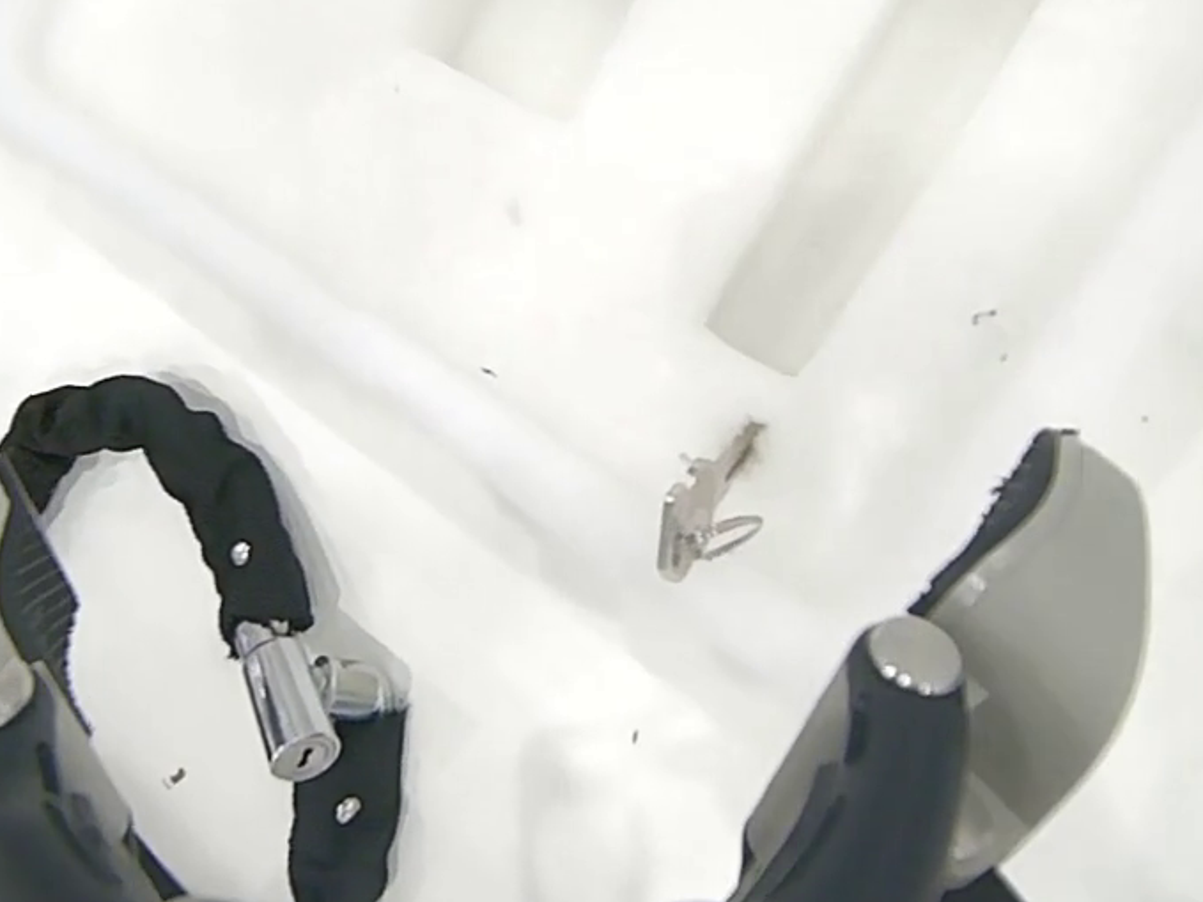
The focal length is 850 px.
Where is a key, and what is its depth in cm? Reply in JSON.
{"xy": [700, 520], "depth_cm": 17.5}
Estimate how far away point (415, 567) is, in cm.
25.2
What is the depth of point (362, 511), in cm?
25.9
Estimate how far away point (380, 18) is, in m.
0.21
